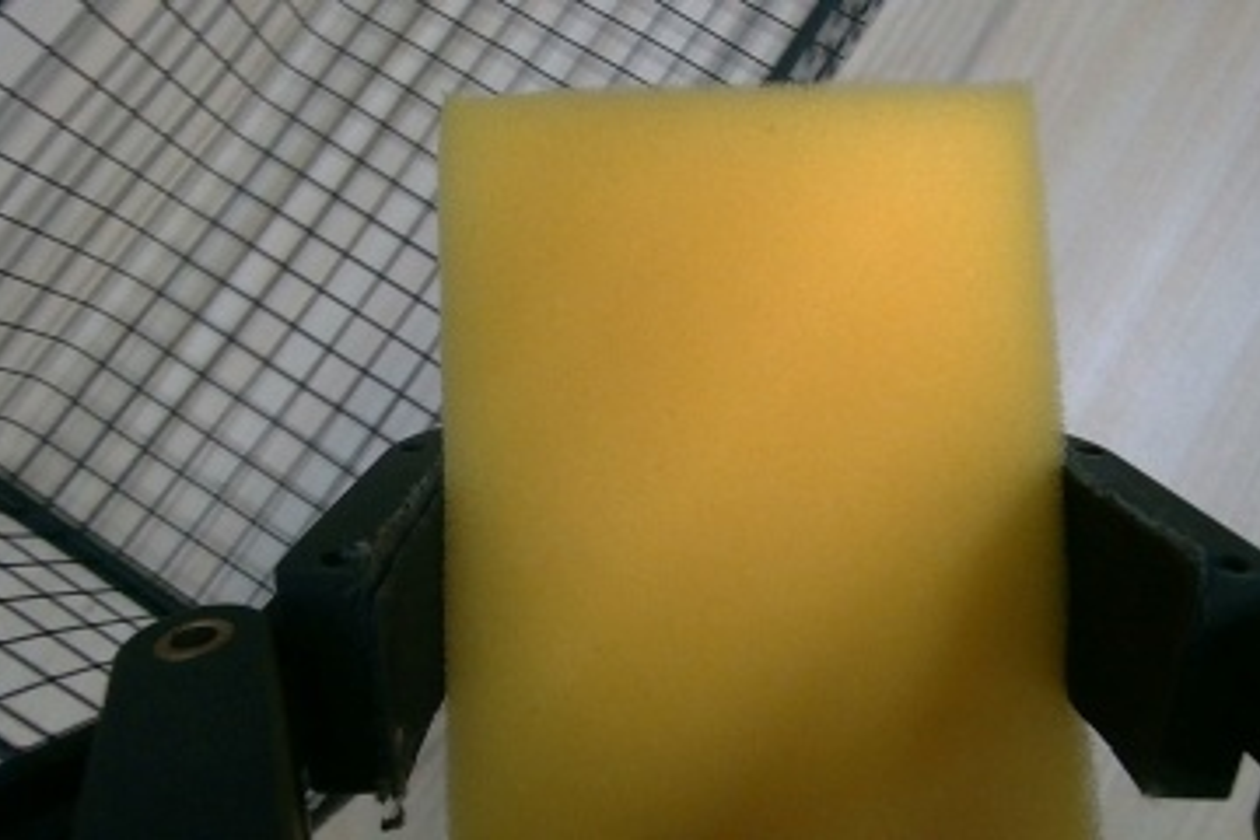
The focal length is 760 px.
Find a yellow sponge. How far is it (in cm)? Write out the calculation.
Pixel: (757, 568)
Endpoints: (449, 470), (1057, 462)
Apparent span = √((1057 - 449)² + (470 - 462)²) = 608 px
Actual span ≈ 6.5 cm
Distance from the camera = focal length × actual span / apparent span = 760 × 6.5 / 608 = 8.1 cm
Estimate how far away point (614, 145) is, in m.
0.079
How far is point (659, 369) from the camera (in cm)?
7.9
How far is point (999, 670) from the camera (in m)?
0.080
